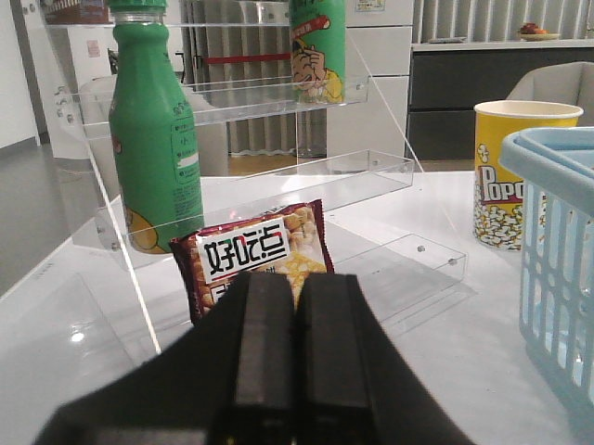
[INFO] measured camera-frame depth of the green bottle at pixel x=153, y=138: 34.9 cm
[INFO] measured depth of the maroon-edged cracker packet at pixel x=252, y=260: 37.0 cm
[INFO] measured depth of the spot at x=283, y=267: 38.6 cm
